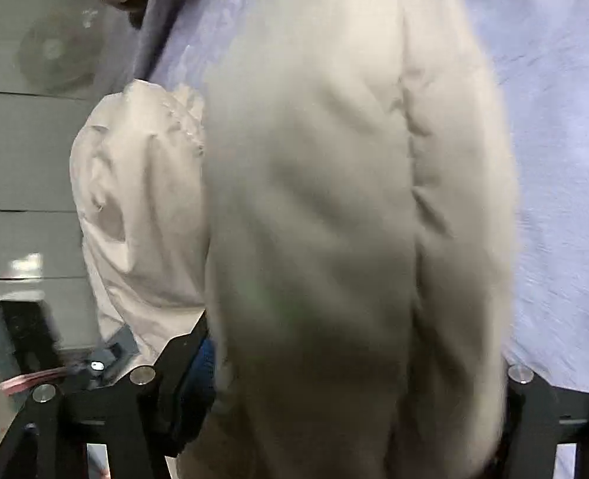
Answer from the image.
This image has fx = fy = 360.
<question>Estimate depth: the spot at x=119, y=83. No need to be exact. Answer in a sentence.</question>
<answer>The camera is 24 inches from the spot at x=119, y=83.</answer>
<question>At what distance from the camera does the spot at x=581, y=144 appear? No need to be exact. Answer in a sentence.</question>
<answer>It's roughly 3 inches from the lens.</answer>
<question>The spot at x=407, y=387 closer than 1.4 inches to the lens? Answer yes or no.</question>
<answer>No</answer>
